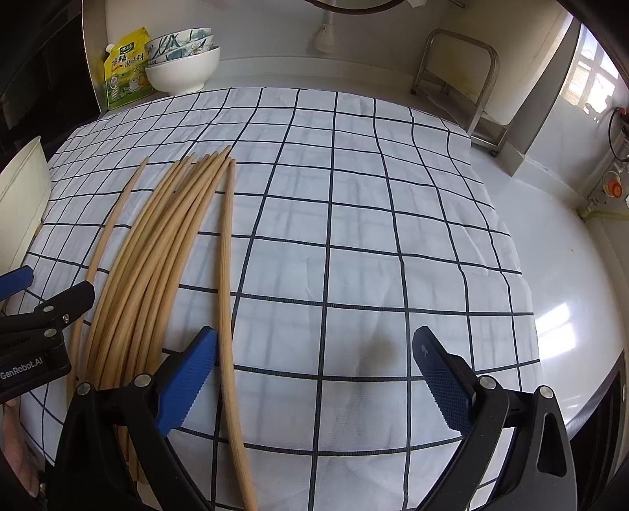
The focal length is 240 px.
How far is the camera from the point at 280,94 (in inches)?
9.22

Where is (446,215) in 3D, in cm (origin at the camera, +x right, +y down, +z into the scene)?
(10.5, -4.3, 17.2)

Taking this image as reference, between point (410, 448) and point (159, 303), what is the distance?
0.503 ft

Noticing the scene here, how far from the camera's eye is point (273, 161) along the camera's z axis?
7.32 inches

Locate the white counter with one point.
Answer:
(550, 251)

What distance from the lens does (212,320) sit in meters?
0.116

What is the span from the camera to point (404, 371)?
0.365ft

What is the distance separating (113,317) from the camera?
9.7 centimetres

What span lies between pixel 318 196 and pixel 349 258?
56 millimetres

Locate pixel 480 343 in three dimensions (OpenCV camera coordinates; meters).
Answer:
(0.103, 0.047, 0.121)

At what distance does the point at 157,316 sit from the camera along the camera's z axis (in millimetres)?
108

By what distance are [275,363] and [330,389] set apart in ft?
0.095

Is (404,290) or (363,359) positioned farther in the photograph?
(404,290)

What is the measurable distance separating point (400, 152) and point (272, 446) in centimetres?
26.0

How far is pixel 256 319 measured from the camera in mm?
119

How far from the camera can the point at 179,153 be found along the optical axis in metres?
0.186

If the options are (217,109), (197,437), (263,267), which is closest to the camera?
(197,437)

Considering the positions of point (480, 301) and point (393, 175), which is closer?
point (480, 301)
